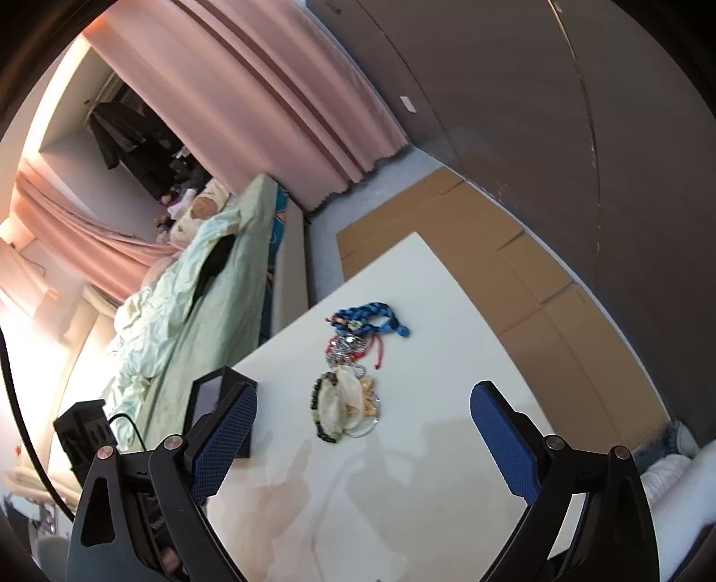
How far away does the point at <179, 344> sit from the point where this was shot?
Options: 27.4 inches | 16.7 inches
27.4 inches
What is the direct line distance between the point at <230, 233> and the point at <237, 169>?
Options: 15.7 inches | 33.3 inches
33.3 inches
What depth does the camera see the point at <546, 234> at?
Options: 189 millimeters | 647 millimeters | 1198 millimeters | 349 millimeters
647 millimeters
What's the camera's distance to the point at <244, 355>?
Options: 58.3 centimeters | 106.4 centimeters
58.3 centimeters
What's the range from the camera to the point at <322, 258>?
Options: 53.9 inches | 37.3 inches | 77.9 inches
53.9 inches
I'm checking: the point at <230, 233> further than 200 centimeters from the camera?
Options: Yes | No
No
